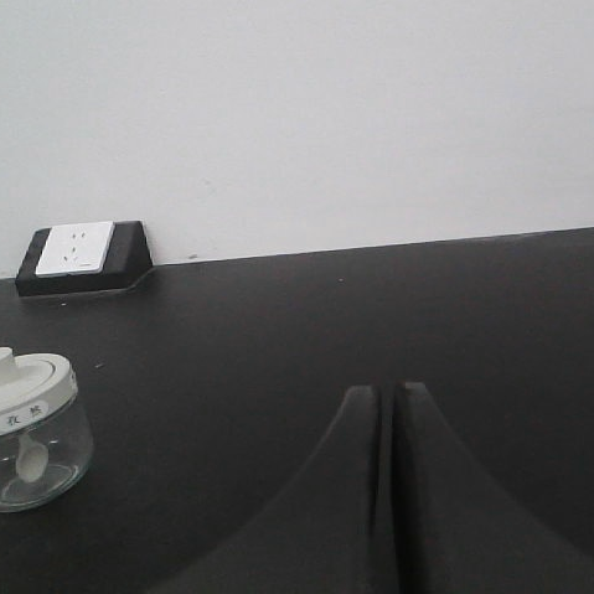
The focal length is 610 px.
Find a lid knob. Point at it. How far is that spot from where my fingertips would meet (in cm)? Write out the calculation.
Where the fingertips would meet: at (387, 426), depth ≈ 12.0 cm
Lid knob: at (4, 371), depth ≈ 39.0 cm
Ahead = object depth - fingertip depth = 39.0 - 12.0 = 27.0 cm
Right of the fingertips ≈ -24.2 cm
Down from the fingertips ≈ 3.2 cm
Straight-line distance = sqrt(ahead^2 + right^2 + down^2) = sqrt(27.0^2 + (-24.2)^2 + 3.2^2) = 36.4 cm
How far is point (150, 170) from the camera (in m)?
0.838
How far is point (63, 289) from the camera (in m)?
0.794
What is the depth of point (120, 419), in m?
0.498
